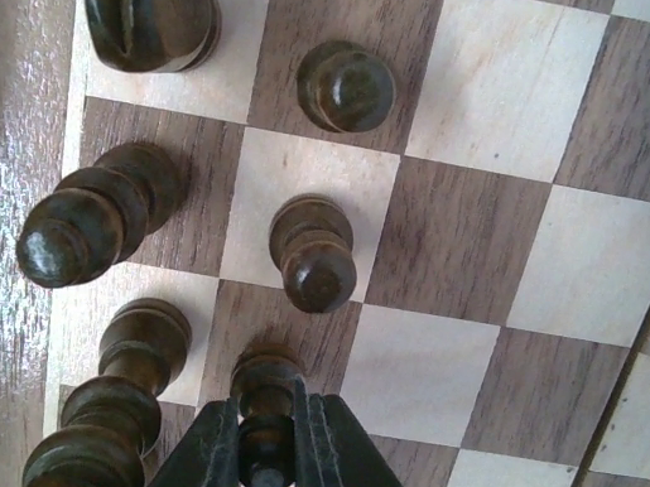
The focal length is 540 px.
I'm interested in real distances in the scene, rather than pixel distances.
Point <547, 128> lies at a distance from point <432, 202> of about 2.5 cm.
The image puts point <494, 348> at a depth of 11.8 cm.
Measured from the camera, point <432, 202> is 10.7 cm away.
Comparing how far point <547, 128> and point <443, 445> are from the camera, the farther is point <443, 445>.
